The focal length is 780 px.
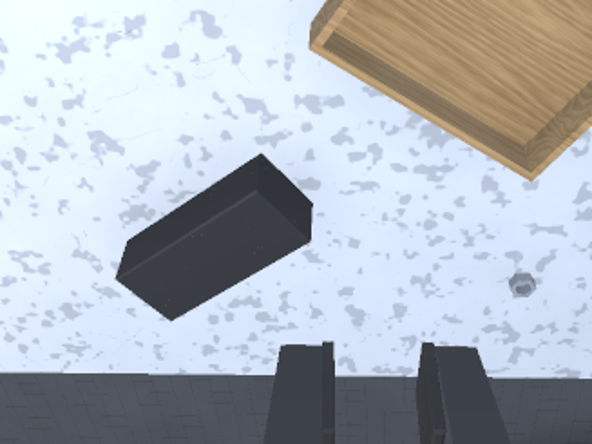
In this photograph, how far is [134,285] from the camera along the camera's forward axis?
40.8cm

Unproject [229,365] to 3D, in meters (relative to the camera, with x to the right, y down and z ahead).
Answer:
(-0.042, 0.091, 0.498)

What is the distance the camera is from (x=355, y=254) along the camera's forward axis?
429 mm

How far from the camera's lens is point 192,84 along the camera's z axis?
1.192ft

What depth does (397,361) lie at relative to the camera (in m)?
0.487

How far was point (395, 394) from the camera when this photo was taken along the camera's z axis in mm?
510

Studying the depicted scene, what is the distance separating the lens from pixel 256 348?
486 mm

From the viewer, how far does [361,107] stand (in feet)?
1.204

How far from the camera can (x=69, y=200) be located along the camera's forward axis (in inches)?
16.31
